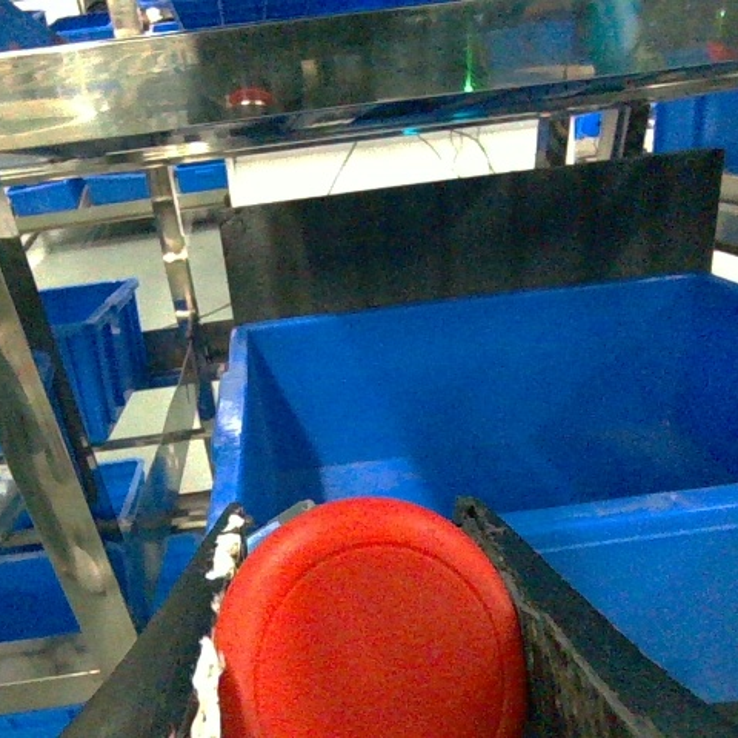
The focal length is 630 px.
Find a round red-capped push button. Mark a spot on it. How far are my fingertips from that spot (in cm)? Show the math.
Where the fingertips would meet: pixel (351, 528), depth: about 10.0 cm
Round red-capped push button: pixel (368, 621), depth: about 6.8 cm
Ahead = object depth - fingertip depth = 6.8 - 10.0 = -3.2 cm
Right of the fingertips: about -0.1 cm
Down from the fingertips: about 0.3 cm
Distance = sqrt(ahead^2 + right^2 + down^2) = sqrt((-3.2)^2 + (-0.1)^2 + 0.3^2) = 3.2 cm
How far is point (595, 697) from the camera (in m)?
0.06
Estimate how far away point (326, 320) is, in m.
0.57
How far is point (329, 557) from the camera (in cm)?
6.9
